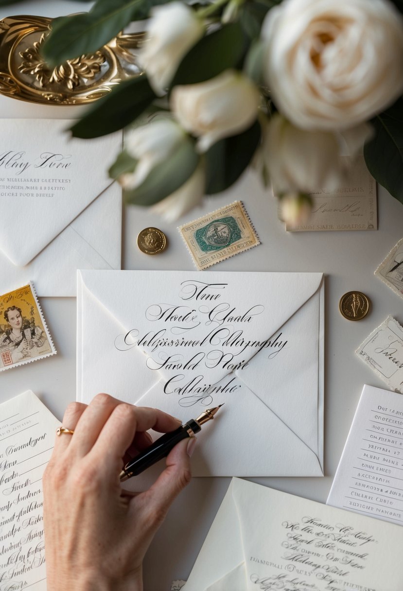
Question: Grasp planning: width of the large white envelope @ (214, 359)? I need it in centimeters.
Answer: 21 cm.

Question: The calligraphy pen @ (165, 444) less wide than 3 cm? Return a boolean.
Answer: True

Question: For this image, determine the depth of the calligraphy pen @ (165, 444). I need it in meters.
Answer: 0.51 m.

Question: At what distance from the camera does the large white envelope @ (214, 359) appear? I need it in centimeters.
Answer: 54 cm.

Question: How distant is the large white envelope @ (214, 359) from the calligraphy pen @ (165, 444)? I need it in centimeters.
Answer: 7 cm.

